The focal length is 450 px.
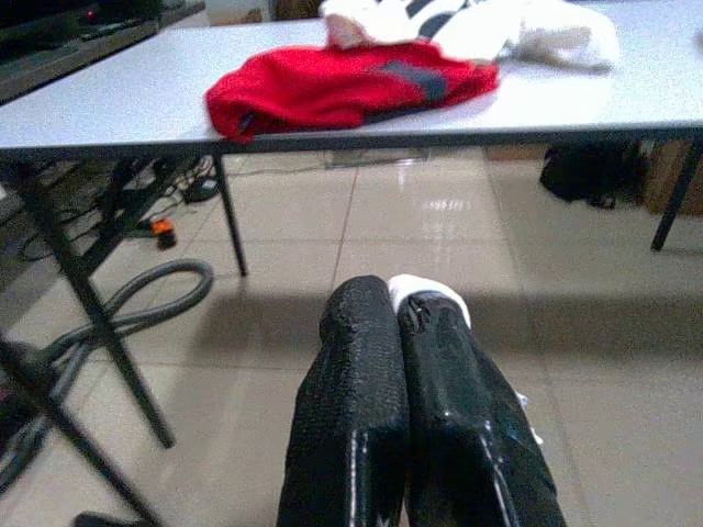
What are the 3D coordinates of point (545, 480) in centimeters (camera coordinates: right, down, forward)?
(2.5, 2.9, 6.0)

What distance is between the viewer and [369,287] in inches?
3.42

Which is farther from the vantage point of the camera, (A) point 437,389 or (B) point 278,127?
(B) point 278,127

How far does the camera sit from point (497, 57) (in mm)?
605

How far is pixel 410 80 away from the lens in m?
0.434

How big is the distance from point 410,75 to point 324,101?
88 millimetres

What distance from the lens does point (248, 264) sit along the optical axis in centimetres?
140.3

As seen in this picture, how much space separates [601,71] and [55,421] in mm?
781

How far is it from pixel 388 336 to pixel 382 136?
380mm

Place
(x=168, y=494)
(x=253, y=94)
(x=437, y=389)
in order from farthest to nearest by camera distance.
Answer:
(x=168, y=494) > (x=253, y=94) > (x=437, y=389)

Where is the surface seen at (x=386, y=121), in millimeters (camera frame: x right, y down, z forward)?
(31, -140, 448)

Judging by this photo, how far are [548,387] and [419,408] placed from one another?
1052 millimetres

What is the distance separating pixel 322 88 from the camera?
0.427 meters

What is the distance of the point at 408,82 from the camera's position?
1.421 feet

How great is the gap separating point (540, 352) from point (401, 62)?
83.4 cm

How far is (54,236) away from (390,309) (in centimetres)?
67.6

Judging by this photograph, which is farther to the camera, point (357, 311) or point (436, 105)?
point (436, 105)

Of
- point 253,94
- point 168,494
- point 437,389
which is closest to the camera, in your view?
point 437,389

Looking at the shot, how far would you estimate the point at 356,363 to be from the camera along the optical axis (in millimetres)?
65

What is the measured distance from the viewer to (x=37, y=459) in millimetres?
921

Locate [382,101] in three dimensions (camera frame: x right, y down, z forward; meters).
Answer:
(0.027, -0.153, 0.431)

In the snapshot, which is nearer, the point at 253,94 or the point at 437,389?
the point at 437,389

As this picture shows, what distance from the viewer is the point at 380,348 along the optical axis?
0.068m
